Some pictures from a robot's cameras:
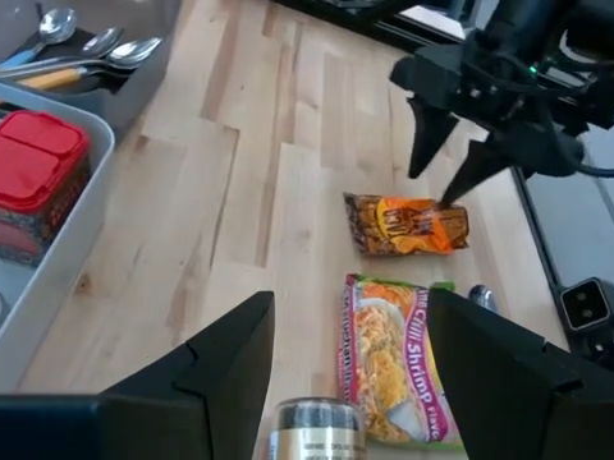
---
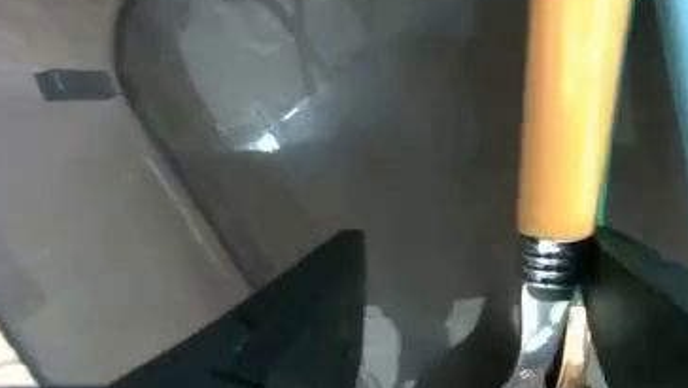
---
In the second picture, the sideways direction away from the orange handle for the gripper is left.
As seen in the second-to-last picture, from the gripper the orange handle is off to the left.
